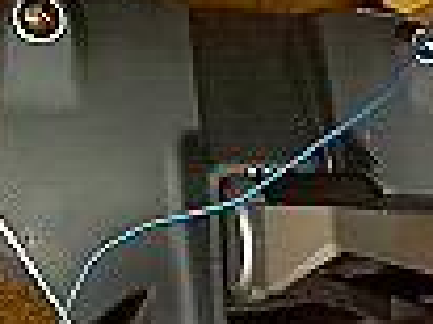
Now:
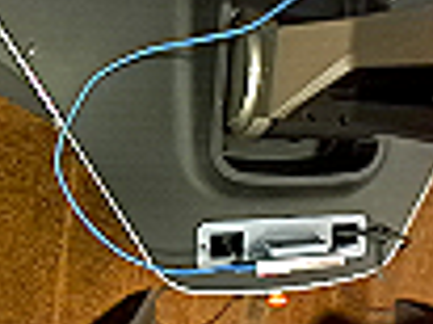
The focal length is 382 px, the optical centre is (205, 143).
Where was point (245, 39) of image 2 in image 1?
[236, 211]
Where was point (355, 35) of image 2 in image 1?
[336, 224]
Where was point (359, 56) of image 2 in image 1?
[342, 243]
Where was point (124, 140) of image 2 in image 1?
hidden
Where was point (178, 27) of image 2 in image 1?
[171, 196]
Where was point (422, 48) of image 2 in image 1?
[399, 252]
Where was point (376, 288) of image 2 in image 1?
out of view
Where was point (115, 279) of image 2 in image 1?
out of view
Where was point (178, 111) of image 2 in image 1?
[177, 281]
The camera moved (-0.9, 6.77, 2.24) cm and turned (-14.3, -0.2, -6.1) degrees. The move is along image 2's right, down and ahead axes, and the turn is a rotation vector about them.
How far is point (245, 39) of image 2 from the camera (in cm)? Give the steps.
Match in image 1: (236, 211)
Lens distortion: small
Corrected for the turn = (236, 211) rotated by (14.3, 0.2, 6.1) degrees = (235, 118)
Parallax in y = 118 − 39 = 79 px
Pixels from centre = 118 − 143 = -25 px
Depth = (focal length × move down − pixels from centre × move ahead) / parallax = (382 × 6.77 − (-25) × 2.24) / 79 = (2586.14 − (-56)) / 79 = 2642.14 / 79 = 33.4 cm
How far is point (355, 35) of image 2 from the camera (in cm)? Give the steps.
Match in image 1: (336, 224)
Lens distortion: small
Corrected for the turn = (336, 224) rotated by (14.3, 0.2, 6.1) degrees = (330, 141)
Parallax in y = 141 − 35 = 106 px
Pixels from centre = 141 − 143 = -2 px
Depth = (focal length × move down − pixels from centre × move ahead) / parallax = (382 × 6.77 − (-2) × 2.24) / 106 = (2586.14 − (-4.48)) / 106 = 2590.62 / 106 = 24.4 cm
